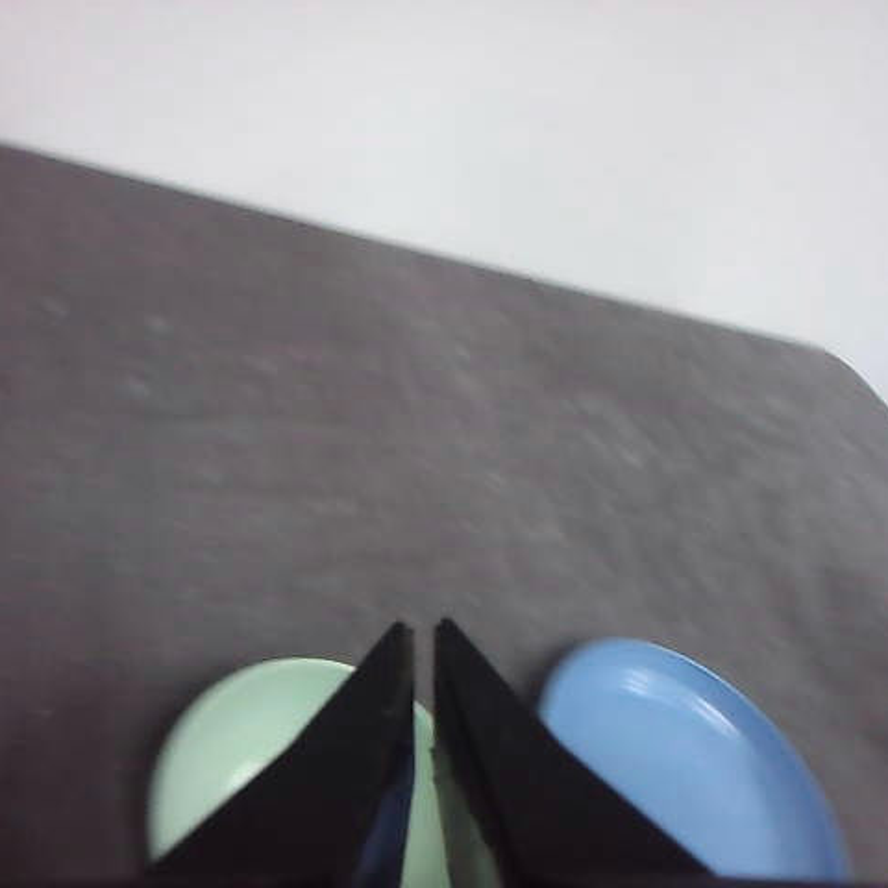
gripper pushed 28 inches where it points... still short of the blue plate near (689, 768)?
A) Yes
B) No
B

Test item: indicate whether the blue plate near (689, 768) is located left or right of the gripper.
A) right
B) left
A

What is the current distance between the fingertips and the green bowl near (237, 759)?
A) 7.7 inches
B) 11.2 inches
B

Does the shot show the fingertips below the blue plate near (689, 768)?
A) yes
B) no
B

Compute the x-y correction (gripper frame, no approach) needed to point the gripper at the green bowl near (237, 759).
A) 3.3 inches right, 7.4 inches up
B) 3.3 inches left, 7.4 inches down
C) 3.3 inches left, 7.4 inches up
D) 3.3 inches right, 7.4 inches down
B

